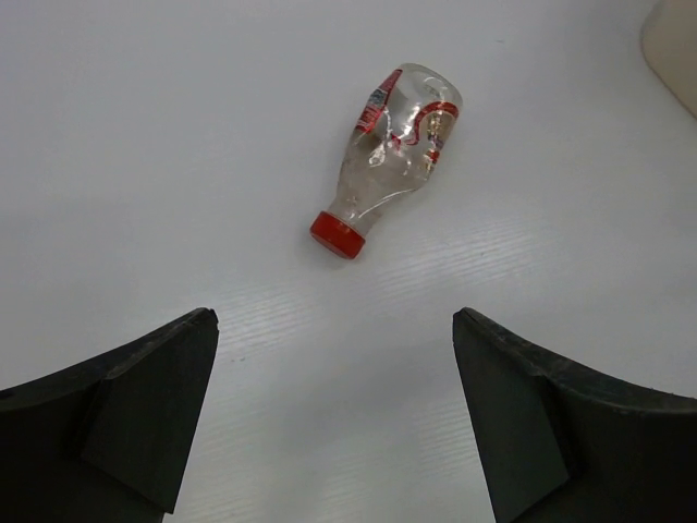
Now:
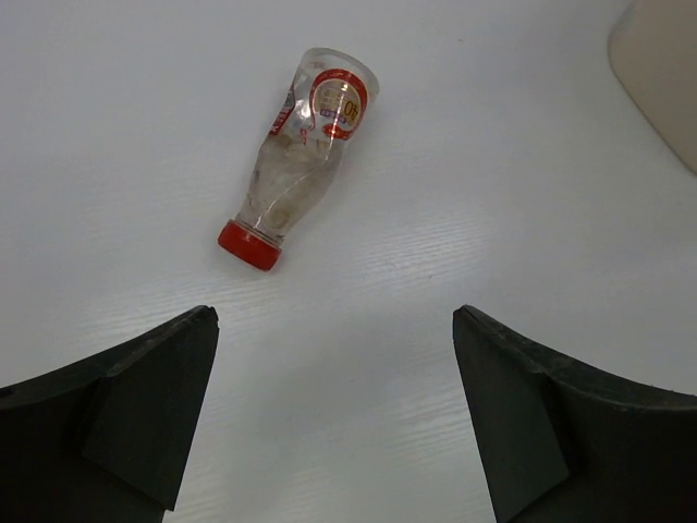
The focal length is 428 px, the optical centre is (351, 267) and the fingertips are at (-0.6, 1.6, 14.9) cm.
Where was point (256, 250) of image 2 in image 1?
[345, 237]
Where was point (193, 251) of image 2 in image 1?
[282, 240]
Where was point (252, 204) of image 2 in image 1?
[344, 197]
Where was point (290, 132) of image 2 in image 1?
[380, 136]
